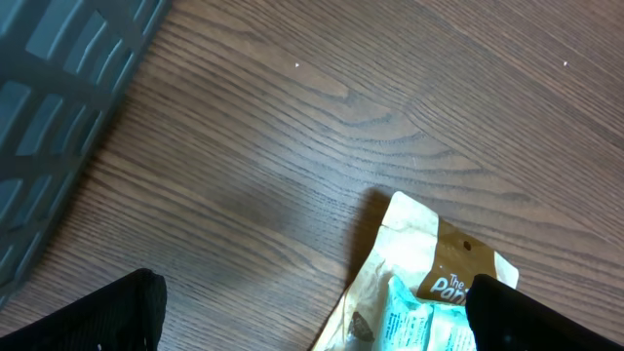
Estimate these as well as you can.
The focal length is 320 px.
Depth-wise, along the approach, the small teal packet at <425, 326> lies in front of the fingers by 0.076 m.
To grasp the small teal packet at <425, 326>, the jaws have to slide right.
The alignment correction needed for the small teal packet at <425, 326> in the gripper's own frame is 0.078 m to the right and 0.113 m down.
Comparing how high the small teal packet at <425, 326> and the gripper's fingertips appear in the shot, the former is lower.
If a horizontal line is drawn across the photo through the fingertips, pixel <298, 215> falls above it.
